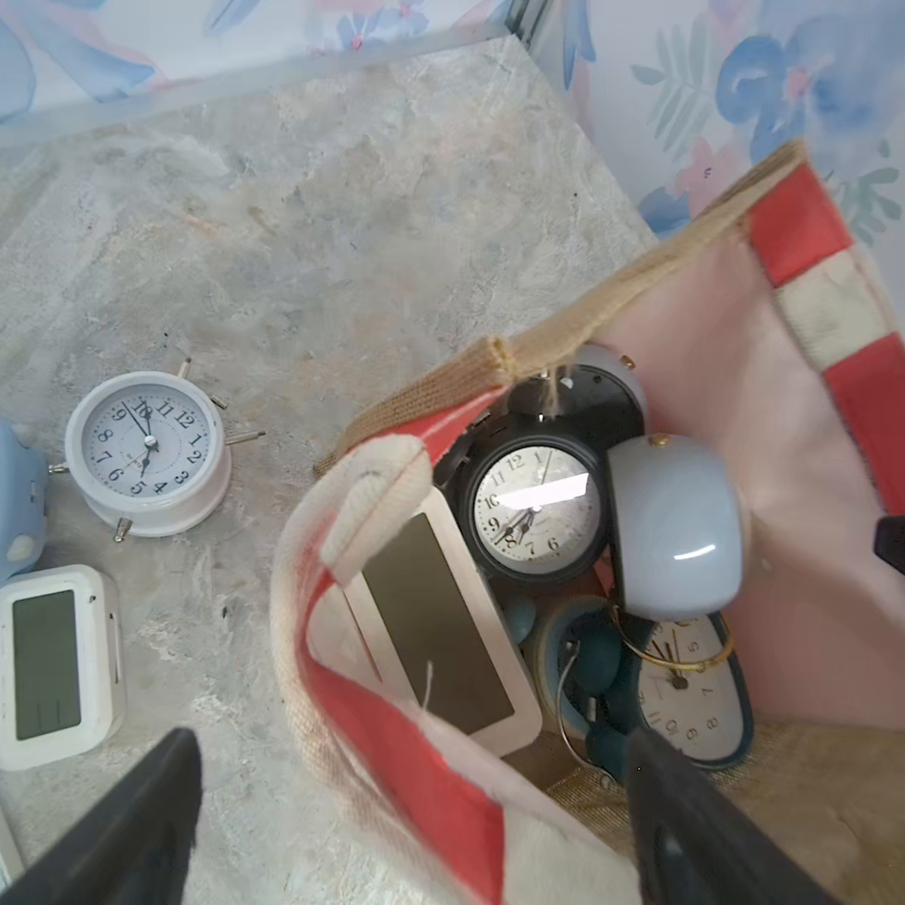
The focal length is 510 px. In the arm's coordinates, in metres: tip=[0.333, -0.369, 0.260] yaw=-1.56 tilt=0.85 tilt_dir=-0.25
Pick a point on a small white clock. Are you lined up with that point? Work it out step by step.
Small white clock: at (52, 665)
Spot straight below the gripper: (316, 683)
Error right in the picture ≈ -0.136 m
Error up in the picture ≈ 0.011 m
Picture right, in the arm's axes = (cos(yaw), sin(yaw)) = (cos(-1.56), sin(-1.56)) = (0.011, -1.000)
Picture up, in the arm's axes = (-sin(yaw), cos(yaw)) = (1.000, 0.011)
Move = error right · picture right + error up · picture up = -0.136 · (0.011, -1.000) + 0.011 · (1.000, 0.011) = (0.010, 0.136) m
New position = tip + move = (0.333, -0.369) + (0.010, 0.136) = (0.343, -0.233) m
Distance to move = √(0.010² + 0.136²) = 0.136 m
Lined up (within 0.02 m)? 0.136 ≥ 0.02, so no
